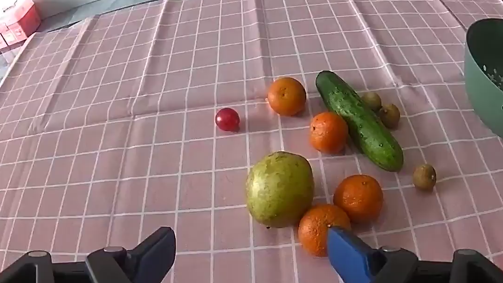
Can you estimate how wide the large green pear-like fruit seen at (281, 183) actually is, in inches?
That'd be about 2.4 in.
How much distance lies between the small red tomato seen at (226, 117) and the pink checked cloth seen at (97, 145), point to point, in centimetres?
Approximately 18.0 cm.
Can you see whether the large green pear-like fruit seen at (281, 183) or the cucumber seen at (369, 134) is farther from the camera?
The cucumber.
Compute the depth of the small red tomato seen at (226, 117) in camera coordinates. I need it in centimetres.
Roughly 39.9 cm from the viewpoint.
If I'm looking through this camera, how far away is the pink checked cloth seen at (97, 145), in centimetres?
43.0 cm, roughly.
